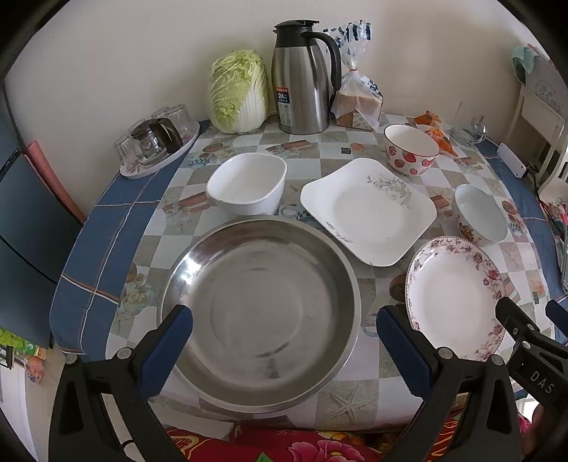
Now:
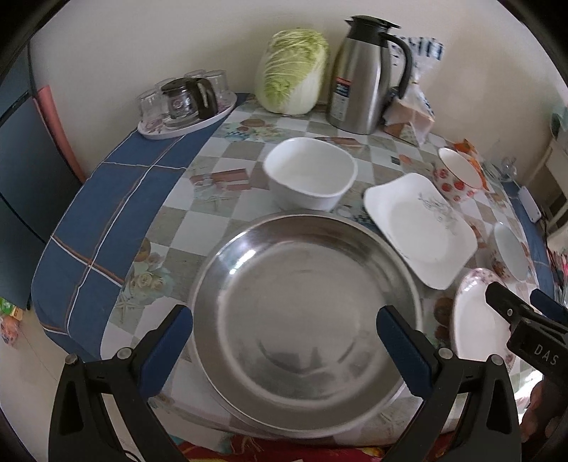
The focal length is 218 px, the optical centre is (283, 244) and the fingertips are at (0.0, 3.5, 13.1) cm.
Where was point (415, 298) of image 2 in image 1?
[352, 279]
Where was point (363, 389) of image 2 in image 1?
[310, 368]
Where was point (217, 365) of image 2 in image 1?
[183, 355]
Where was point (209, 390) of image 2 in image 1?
[180, 378]
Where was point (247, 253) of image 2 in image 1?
[201, 262]
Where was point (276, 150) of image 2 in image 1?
[217, 171]
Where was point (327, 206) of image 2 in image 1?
[266, 209]
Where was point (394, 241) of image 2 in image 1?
[336, 228]
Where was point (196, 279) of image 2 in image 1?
[162, 287]
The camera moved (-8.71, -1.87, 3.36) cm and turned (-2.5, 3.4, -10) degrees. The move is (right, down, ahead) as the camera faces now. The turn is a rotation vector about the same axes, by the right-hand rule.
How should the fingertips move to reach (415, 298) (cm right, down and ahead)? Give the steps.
In image 1: (352, 279)
Lens distortion: too large to triangulate
Depth ≈ 19.5 cm
Right of the camera ≈ 14.1 cm
Down from the camera ≈ 5.8 cm
From the fingertips = (right, down, depth) - fingertips = (14.1, 5.8, 19.5) - (0.0, 3.5, 13.1) = (14.1, 2.3, 6.4) cm
If I closed now, would that point be between the fingertips? no
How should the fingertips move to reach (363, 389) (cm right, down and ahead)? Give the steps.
In image 1: (310, 368)
Lens distortion: too large to triangulate
Depth ≈ 17.3 cm
Right of the camera ≈ 8.1 cm
Down from the camera ≈ 14.6 cm
From the fingertips = (right, down, depth) - fingertips = (8.1, 14.6, 17.3) - (0.0, 3.5, 13.1) = (8.1, 11.1, 4.2) cm
If I closed now, would that point be between the fingertips? no
